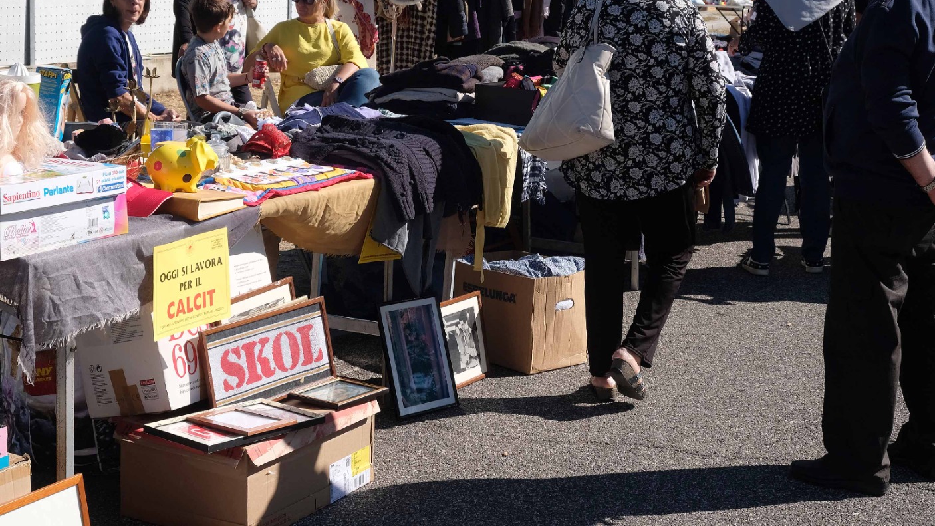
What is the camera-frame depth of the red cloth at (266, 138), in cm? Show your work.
Opposite edges: (242, 146), (291, 146)
Physical span across the view ~ 18.3 cm
Apparent span = 291 - 242 = 49 px
Focal length ~ 1070 px
Depth = focal length * physical span / apparent span = 1070 * 18.3 / 49 = 399.6 cm
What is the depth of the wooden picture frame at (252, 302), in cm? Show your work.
Opposite edges: (219, 322), (295, 295)
Physical span across the view ~ 27.9 cm
Apparent span = sqrt((295 - 219)**2 + (322 - 295)**2) = 81 px
Depth = focal length * physical span / apparent span = 1070 * 27.9 / 81 = 368.6 cm
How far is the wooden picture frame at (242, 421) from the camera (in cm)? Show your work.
Opposite edges: (187, 419), (297, 419)
Physical span across the view ~ 32.9 cm
Apparent span = 297 - 187 = 110 px
Depth = focal length * physical span / apparent span = 1070 * 32.9 / 110 = 320.0 cm
